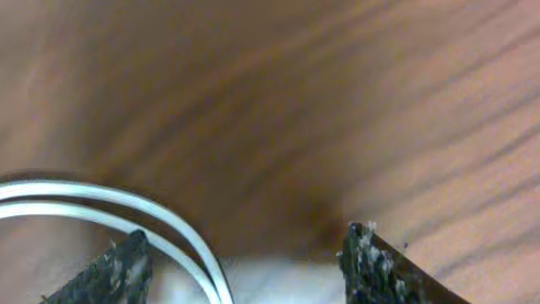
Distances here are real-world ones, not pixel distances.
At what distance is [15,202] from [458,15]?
0.138 meters

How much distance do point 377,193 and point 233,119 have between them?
48 millimetres

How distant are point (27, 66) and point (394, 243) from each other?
0.385 ft

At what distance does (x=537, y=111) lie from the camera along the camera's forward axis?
11.5cm

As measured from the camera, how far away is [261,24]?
0.326 ft

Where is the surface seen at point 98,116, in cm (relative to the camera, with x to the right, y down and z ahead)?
(-4.8, -1.0, 9.4)

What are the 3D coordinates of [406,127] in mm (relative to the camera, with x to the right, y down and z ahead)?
(40, -7, 109)

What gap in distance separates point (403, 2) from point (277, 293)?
3.65 inches

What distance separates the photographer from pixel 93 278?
69 millimetres

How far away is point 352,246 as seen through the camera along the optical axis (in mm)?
90

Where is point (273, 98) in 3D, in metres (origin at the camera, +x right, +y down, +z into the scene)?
(0.001, -0.015, 0.102)

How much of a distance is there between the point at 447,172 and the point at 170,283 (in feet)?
0.291

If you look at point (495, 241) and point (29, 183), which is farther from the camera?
point (495, 241)

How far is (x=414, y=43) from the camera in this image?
4.21 inches

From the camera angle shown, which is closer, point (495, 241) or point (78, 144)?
point (78, 144)

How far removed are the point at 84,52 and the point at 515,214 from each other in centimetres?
13.7

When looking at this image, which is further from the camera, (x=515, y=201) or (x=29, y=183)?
(x=515, y=201)

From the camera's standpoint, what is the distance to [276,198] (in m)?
0.105

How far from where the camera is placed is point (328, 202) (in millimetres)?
108

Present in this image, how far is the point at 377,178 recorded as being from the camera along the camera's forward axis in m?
0.109

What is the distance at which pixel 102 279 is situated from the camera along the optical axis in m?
0.069
